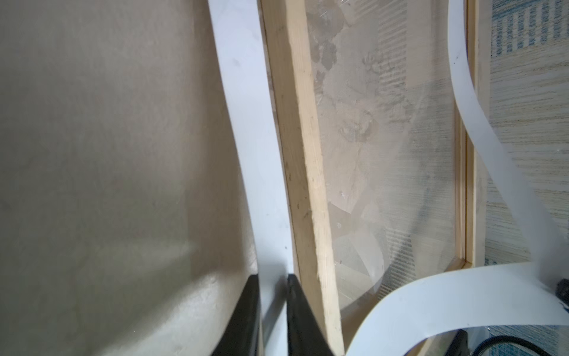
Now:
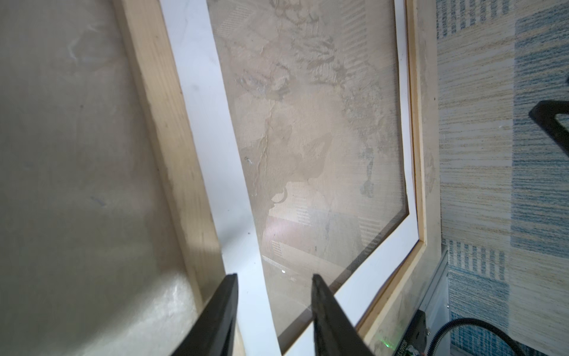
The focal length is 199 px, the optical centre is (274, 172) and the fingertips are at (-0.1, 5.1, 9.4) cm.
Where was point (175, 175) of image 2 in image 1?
[315, 214]
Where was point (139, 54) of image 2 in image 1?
[303, 132]
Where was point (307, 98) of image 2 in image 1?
[383, 136]
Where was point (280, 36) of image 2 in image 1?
[367, 88]
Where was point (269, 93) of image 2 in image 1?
[358, 137]
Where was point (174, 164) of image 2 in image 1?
[315, 206]
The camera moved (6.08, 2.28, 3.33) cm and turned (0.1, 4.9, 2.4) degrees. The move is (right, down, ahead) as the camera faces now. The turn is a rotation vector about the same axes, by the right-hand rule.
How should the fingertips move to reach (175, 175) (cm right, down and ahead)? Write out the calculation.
Match in image 1: (315, 214)
Lens distortion: small
With the camera's turn undone = (315, 214) rotated by (-0.1, -4.9, -2.4) degrees = (299, 212)
Shift in x = 299 - 175 = 124 px
Pixels from centre = 299 - 274 = 25 px
Depth = (focal length * move right - pixels from centre * move ahead) / shift = (199 * 6.08 - 25 * 3.33) / 124 = (1209.92 - 83.25) / 124 = 1126.67 / 124 = 9.1 cm
Right of the camera = (x - centre x) * depth / focal length = (175 - 274) * 9.1 / 199 = -4.5 cm
Down from the camera = (y - centre y) * depth / focal length = (175 - 172) * 9.1 / 199 = 0.1 cm
Offset = (right, down, depth) - fingertips = (-4.5, 0.1, 9.1) - (-0.1, 5.1, 9.4) = (-4.4, -5.0, -0.3) cm
Is that point where the fingertips would close? no
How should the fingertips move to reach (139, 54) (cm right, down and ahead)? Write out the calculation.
Match in image 1: (303, 132)
Lens distortion: small
With the camera's turn undone = (303, 132) rotated by (-0.1, -4.9, -2.4) degrees = (284, 132)
Shift in x = 284 - 139 = 145 px
Pixels from centre = 284 - 274 = 10 px
Depth = (focal length * move right - pixels from centre * move ahead) / shift = (199 * 6.08 - 10 * 3.33) / 145 = (1209.92 - 33.3) / 145 = 1176.62 / 145 = 8.1 cm
Right of the camera: about -5.5 cm
Down from the camera: about -4.5 cm
Offset = (right, down, depth) - fingertips = (-5.5, -4.5, 8.1) - (-0.1, 5.1, 9.4) = (-5.4, -9.6, -1.3) cm
Is that point where the fingertips would close? no
